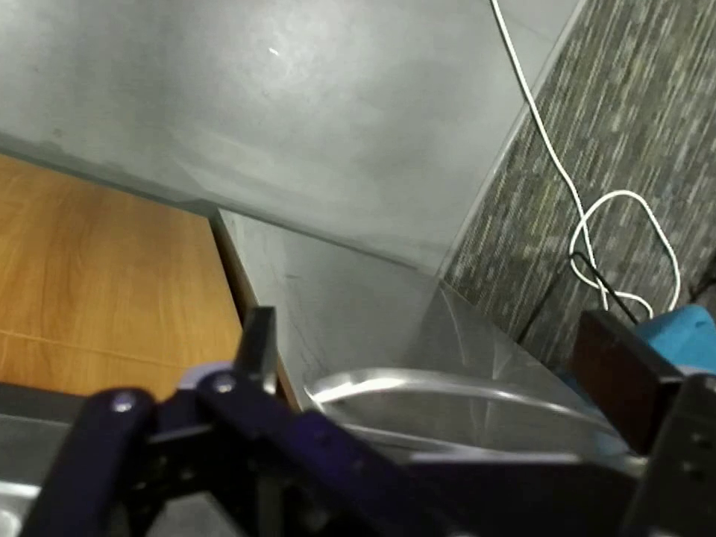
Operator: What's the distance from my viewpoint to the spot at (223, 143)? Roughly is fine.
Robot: Somewhere near 101 cm.
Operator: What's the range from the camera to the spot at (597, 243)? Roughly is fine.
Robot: I'd estimate 131 cm.
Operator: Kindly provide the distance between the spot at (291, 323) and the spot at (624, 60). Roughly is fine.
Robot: It's about 91 cm.
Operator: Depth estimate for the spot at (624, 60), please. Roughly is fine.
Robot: I'd estimate 114 cm.
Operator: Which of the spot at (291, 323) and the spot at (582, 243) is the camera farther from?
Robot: The spot at (582, 243), by depth.
